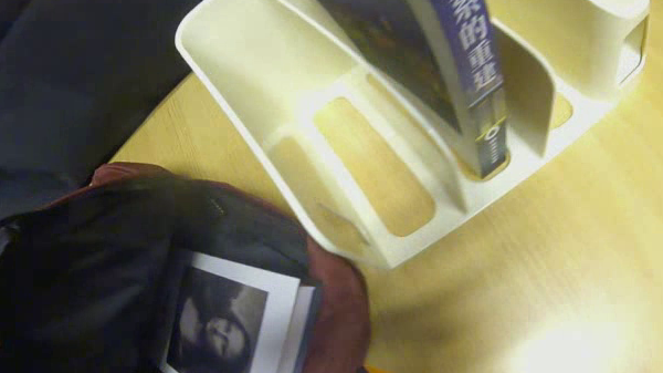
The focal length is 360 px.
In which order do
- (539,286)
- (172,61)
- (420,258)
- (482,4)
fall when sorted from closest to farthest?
(482,4) → (539,286) → (420,258) → (172,61)

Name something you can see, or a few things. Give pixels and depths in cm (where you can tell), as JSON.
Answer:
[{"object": "white bookshelf", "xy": [312, 80], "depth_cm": 37.8}, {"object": "blue-spined book", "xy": [410, 14]}]

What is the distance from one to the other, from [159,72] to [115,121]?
0.128m

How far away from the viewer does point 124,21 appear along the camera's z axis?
15.15 inches

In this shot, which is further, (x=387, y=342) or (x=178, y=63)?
(x=178, y=63)

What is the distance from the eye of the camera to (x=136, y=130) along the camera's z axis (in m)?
0.572

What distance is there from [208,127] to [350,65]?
0.240m

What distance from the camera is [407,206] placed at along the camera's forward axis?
334 mm

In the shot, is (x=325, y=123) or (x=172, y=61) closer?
(x=325, y=123)

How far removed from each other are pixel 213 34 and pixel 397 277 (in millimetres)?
287

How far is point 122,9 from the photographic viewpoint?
36.6 centimetres

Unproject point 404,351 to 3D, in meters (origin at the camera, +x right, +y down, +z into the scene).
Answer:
(0.074, 0.162, 0.285)

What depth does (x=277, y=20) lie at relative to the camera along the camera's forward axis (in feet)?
0.932

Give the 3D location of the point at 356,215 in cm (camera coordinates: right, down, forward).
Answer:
(2.5, 3.1, 34.9)

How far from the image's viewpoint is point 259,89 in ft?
1.087

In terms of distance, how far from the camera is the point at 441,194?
1.058 ft

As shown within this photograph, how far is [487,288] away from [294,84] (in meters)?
0.290

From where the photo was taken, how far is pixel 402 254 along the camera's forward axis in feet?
1.050
